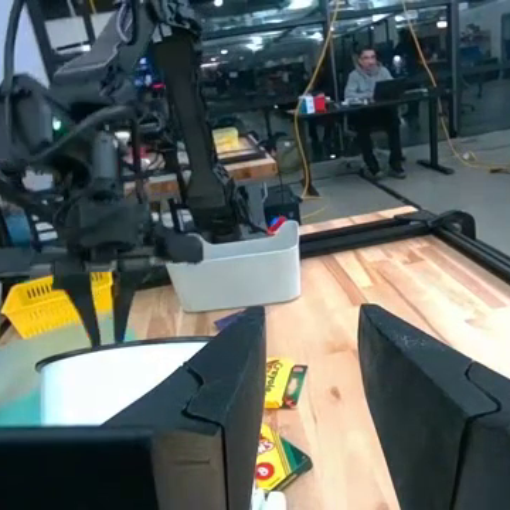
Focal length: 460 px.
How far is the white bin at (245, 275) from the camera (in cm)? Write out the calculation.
Physical size ≈ 18.1 cm
Edges: (176, 290), (298, 258)
Size in the image = √((298 − 176)² + (290 − 258)²) = 126 px
Distance = focal length × physical size / size in the image = 460 × 18.1 / 126 = 66.1 cm
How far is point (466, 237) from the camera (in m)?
0.762
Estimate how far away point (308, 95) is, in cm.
434.7
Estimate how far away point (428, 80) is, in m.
4.486
